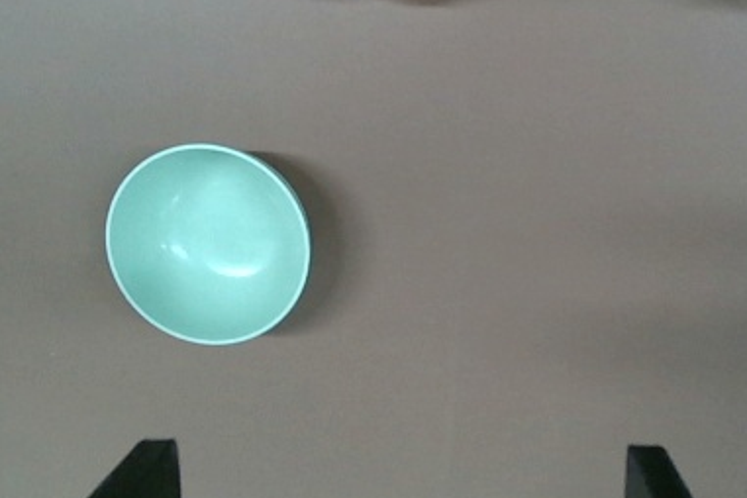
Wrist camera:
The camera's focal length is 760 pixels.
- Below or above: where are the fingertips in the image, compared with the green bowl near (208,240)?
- below
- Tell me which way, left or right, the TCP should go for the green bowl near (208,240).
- left
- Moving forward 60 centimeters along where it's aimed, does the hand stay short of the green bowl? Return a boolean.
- false
